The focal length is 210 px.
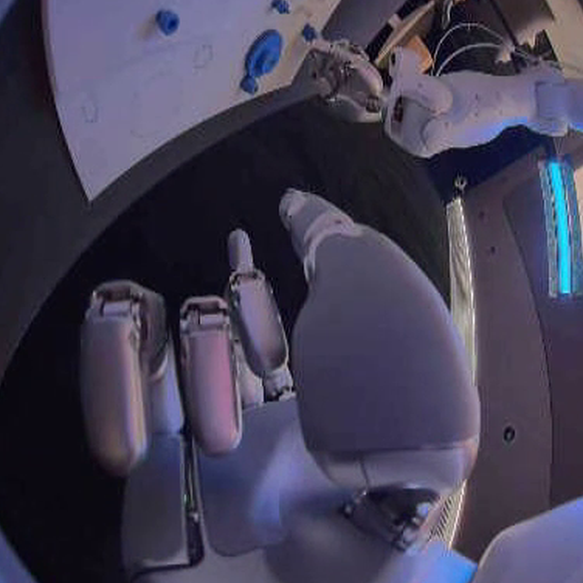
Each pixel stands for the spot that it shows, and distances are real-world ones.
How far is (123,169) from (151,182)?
0.275 feet

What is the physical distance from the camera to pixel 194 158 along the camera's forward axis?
31.0 centimetres

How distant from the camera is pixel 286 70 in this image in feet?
0.96

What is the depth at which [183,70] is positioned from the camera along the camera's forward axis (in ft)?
0.47

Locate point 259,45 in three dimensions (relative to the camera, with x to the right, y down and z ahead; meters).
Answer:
(-0.041, -0.240, 0.184)

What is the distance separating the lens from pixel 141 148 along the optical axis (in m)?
0.17

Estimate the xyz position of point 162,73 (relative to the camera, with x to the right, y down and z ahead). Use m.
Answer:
(-0.118, -0.153, 0.124)

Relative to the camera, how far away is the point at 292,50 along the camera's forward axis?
0.819 feet

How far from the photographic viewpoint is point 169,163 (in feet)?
0.87

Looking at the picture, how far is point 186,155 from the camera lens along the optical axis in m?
0.29

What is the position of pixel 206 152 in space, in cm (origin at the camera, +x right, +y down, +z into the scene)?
(-15.6, -20.1, 33.0)

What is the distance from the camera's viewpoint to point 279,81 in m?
0.31

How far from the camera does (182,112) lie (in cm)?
18.8
